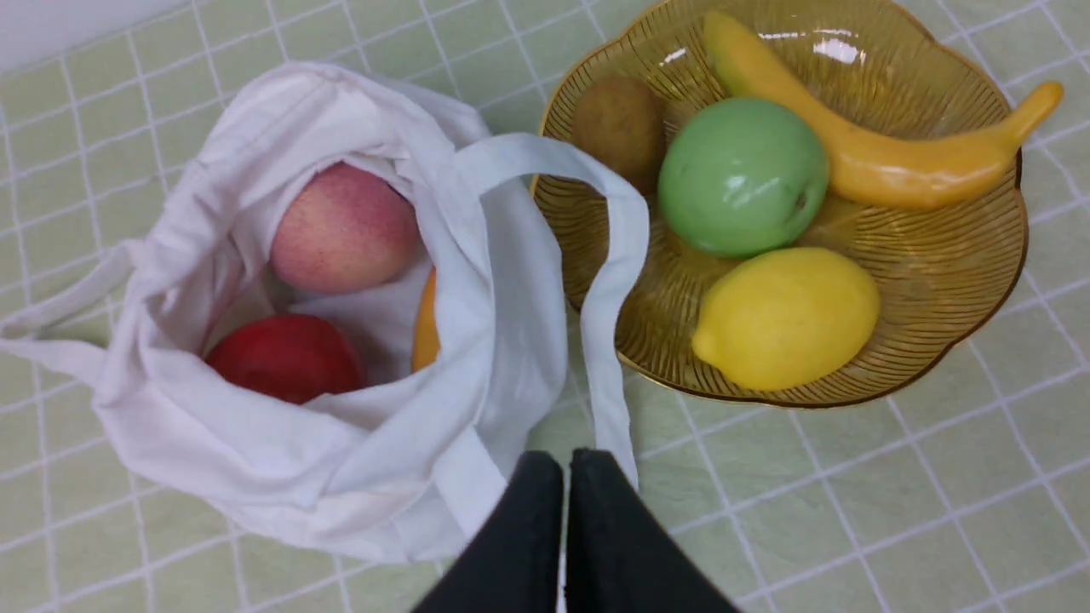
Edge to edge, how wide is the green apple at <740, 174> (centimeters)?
7.8 centimeters.

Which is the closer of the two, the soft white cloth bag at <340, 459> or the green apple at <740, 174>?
The soft white cloth bag.

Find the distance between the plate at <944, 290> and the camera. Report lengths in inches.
15.4 inches.

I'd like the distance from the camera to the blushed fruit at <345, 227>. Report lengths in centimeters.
37.4 centimeters.

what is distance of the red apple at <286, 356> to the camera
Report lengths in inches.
13.6 inches.

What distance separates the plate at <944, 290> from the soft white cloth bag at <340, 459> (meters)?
0.304 meters.

